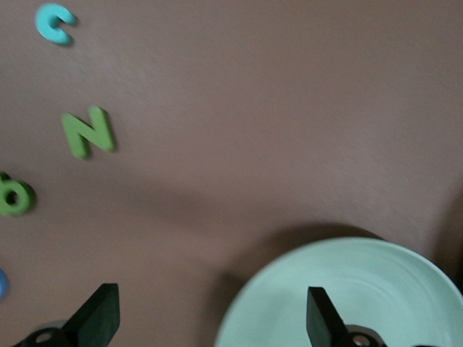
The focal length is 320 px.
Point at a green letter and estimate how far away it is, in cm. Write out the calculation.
Pixel: (79, 132)
Edges: (67, 138), (110, 126)
Span in pixels = sqrt((110 - 67)^2 + (138 - 126)^2) = 45 px
Real span: about 3.2 cm
Distance from the camera = focal length * real span / span in pixels = 320 * 3.2 / 45 = 22.8 cm
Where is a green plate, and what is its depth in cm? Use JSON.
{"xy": [384, 288], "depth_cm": 25.1}
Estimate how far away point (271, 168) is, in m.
0.243
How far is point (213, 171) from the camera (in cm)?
24.1
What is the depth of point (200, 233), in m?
0.246
